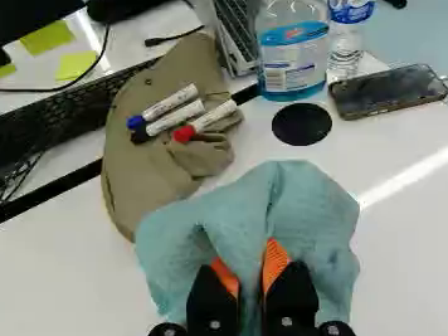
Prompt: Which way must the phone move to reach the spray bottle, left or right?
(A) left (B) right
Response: A

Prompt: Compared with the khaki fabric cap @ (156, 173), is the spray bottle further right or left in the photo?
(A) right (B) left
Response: A

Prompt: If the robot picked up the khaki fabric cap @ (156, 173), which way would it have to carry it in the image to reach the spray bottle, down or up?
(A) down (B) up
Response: B

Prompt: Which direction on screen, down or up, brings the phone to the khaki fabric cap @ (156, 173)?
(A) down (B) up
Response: A

